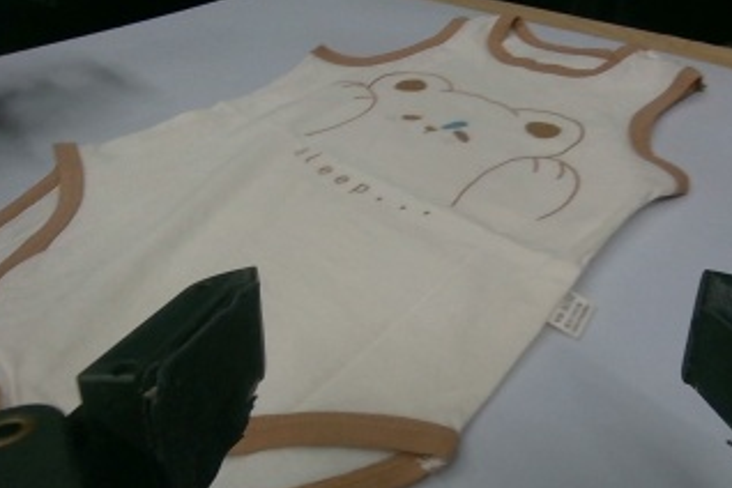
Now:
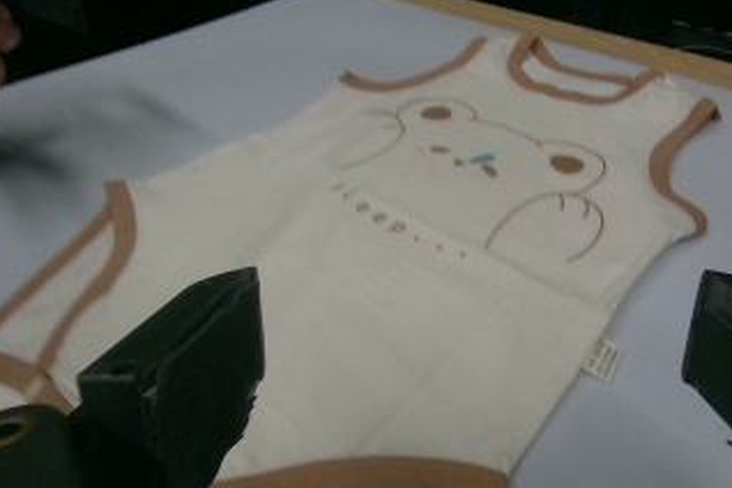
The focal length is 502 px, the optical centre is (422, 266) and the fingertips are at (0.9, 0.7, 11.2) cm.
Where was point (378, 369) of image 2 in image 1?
[325, 324]
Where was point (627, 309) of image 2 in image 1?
[599, 263]
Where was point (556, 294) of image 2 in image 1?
[524, 250]
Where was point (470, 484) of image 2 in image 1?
[416, 442]
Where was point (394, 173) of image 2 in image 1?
[362, 139]
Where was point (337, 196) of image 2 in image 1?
[299, 160]
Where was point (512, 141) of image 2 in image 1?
[487, 110]
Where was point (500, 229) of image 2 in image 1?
[469, 189]
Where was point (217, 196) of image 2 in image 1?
[173, 159]
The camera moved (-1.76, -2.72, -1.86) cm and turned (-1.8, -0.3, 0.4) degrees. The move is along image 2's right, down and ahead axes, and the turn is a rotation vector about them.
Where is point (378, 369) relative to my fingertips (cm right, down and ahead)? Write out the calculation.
Same point in image 1: (325, 324)
Lens distortion: small
Corrected for the turn = (325, 324) rotated by (1.8, 0.3, -0.4) degrees = (328, 309)
Shift in y = 309 − 369 = -60 px
Pixels from centre = 309 − 266 = 43 px
Depth = (focal length × move down − pixels from centre × move ahead) / shift = (502 × (-2.72) − 43 × (-1.86)) / (-60) = (-1365.44 − (-79.98)) / (-60) = -1285.46 / (-60) = 21.4 cm
Right of the camera = (x − centre x) × depth / focal length = (378 − 422) × 21.4 / 502 = -1.9 cm
Down from the camera = (y − centre y) × depth / focal length = (369 − 266) × 21.4 / 502 = 4.4 cm
Offset = (right, down, depth) − fingertips = (-1.9, 4.4, 21.4) − (0.9, 0.7, 11.2) = (-2.8, 3.7, 10.2) cm
Is that point where the fingertips would close? no
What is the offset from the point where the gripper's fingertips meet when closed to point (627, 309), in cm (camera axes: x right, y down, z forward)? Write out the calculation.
Same point in image 1: (599, 263)
Lens distortion: small
Corrected for the turn = (599, 263) rotated by (1.8, 0.3, -0.4) degrees = (602, 246)
Shift in y = 246 − 309 = -63 px
Pixels from centre = 246 − 266 = -20 px
Depth = (focal length × move down − pixels from centre × move ahead) / shift = (502 × (-2.72) − (-20) × (-1.86)) / (-63) = (-1365.44 − 37.2) / (-63) = -1402.64 / (-63) = 22.3 cm
Right of the camera = (x − centre x) × depth / focal length = (627 − 422) × 22.3 / 502 = 9.1 cm
Down from the camera = (y − centre y) × depth / focal length = (309 − 266) × 22.3 / 502 = 1.9 cm
Offset = (right, down, depth) − fingertips = (9.1, 1.9, 22.3) − (0.9, 0.7, 11.2) = (8.2, 1.2, 11.1) cm
Is that point where the fingertips would close? no
